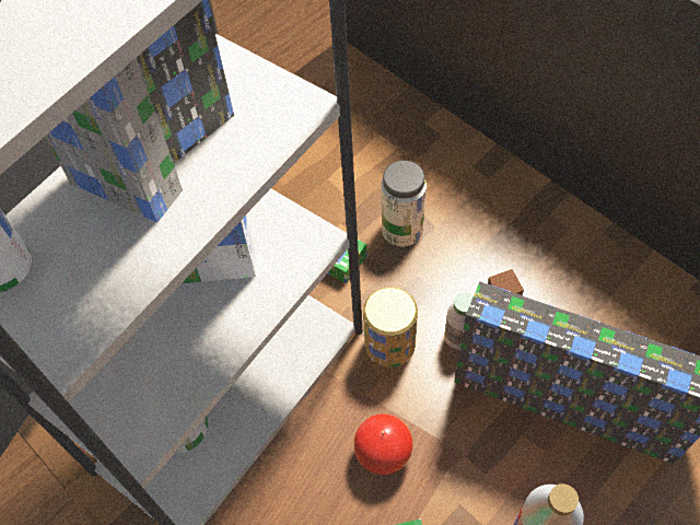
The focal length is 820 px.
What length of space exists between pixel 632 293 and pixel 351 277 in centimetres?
45.1

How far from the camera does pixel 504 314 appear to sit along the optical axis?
98.8cm

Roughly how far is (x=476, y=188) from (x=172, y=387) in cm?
64.8

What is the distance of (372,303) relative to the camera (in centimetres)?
111.0

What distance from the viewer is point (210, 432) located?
3.680ft

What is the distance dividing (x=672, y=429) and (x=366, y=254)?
50.5cm

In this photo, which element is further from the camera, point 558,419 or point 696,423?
point 558,419

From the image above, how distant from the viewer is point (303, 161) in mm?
1383

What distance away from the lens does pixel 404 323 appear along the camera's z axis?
109.2 centimetres

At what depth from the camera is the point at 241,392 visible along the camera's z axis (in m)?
1.151

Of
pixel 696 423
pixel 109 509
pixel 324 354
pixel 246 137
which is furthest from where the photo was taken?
pixel 324 354

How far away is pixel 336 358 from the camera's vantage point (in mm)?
1187

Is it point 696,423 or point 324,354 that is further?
point 324,354

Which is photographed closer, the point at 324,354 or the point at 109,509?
the point at 109,509

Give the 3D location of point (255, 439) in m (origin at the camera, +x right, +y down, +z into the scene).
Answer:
(-0.129, 0.240, 1.114)

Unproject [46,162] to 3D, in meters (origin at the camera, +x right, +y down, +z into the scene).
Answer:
(-0.347, -0.114, 0.938)

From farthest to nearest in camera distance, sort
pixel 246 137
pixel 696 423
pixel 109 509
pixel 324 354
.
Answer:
pixel 324 354
pixel 109 509
pixel 696 423
pixel 246 137

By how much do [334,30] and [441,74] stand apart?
2.288 ft

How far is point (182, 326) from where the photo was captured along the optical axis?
0.939 meters

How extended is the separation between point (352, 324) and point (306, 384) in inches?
4.48

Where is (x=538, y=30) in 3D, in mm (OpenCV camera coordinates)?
(262, -323, 1142)

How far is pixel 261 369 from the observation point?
1.168 metres

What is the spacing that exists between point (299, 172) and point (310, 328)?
302 millimetres
